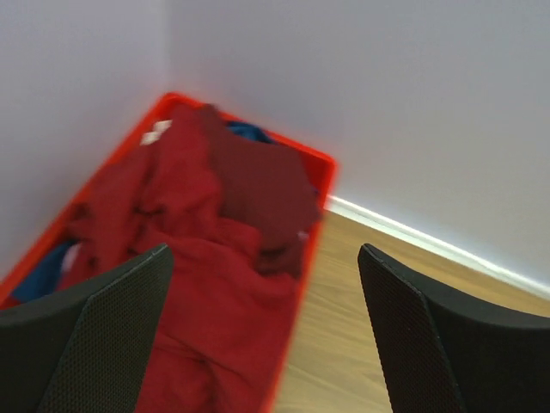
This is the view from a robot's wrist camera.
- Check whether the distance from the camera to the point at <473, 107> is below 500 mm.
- yes
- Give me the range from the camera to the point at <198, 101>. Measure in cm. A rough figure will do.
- Estimated at 53 cm.
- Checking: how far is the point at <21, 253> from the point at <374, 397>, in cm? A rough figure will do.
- ~44 cm
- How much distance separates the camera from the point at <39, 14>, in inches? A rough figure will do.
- Approximately 10 in.
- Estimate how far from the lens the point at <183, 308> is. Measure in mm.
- Maybe 285 mm.
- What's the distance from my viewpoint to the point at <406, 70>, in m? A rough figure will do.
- Depth: 0.39 m.
